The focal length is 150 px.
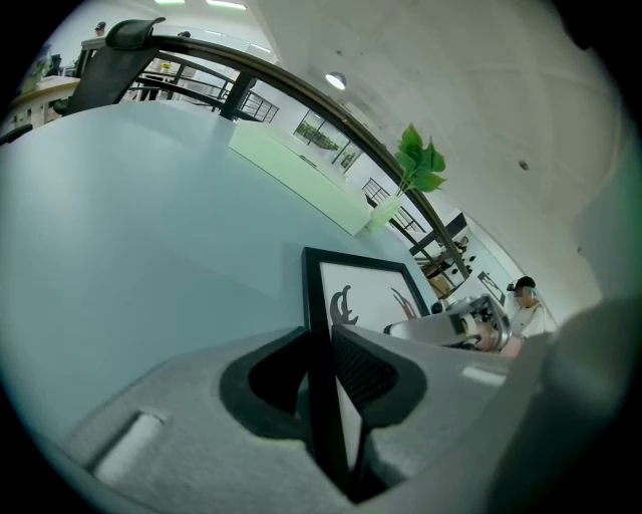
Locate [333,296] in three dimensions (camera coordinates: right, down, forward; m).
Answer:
(0.013, 0.043, 0.141)

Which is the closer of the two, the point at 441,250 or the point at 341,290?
the point at 341,290

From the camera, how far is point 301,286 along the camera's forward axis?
0.462 feet

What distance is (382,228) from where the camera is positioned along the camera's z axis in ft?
1.99

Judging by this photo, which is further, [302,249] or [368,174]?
[368,174]

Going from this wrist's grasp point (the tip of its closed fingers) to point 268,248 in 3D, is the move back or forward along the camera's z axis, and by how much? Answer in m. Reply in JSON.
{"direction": "forward", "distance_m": 0.032}

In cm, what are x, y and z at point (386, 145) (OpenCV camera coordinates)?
(246.5, -400.3, 465.0)

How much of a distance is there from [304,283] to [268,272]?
0.04 m

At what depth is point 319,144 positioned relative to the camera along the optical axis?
16.343 feet

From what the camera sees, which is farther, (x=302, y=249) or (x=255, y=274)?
(x=302, y=249)

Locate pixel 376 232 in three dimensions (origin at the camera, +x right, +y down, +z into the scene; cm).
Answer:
(18.8, -6.7, 48.4)

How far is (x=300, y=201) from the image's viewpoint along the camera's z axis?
259 mm

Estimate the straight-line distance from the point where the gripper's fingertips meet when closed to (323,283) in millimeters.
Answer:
42

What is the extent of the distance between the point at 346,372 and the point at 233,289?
0.315ft

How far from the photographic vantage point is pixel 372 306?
0.498 feet

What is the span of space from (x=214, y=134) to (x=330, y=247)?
341 mm

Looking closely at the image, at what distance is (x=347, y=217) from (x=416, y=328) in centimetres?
22.9

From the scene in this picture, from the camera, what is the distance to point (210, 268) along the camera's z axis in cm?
9.3

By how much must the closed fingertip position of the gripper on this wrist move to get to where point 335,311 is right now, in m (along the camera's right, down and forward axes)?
(0.006, 0.001, 0.023)

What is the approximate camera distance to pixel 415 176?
0.32 m

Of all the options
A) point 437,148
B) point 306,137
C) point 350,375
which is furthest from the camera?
point 306,137

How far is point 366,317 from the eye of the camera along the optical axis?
142mm

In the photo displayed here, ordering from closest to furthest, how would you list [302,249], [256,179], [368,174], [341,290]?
[341,290]
[302,249]
[256,179]
[368,174]

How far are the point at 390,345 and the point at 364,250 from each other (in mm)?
247

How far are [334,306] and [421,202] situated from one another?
0.88m

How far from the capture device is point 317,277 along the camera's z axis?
0.14 m

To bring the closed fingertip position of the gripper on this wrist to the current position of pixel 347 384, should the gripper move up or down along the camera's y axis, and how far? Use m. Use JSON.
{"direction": "down", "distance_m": 0.034}
